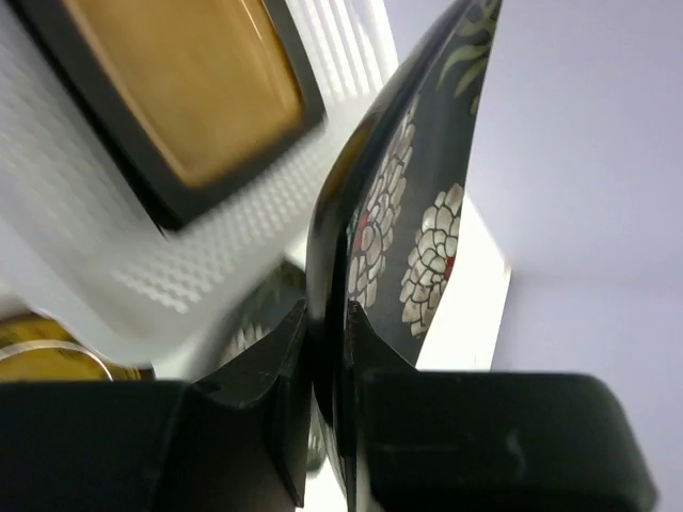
Looking through the camera, the spot at pixel (232, 224) is about 38.2 cm away.
The picture puts the spot at pixel (583, 201) at a depth of 66.9 cm.
In this image, the depth of the spot at pixel (118, 326) is roughly 22.4 cm.
Of the spot at pixel (531, 257) and the spot at pixel (633, 51), the more distant from the viewpoint is the spot at pixel (531, 257).
The range from the camera to the spot at pixel (473, 211) is 82.3 cm.
Along the camera's viewing axis, the spot at pixel (289, 219) is 44.0 cm out.
The actual distance between the spot at pixel (289, 219) and the spot at pixel (583, 201) is close to 50.3 cm.
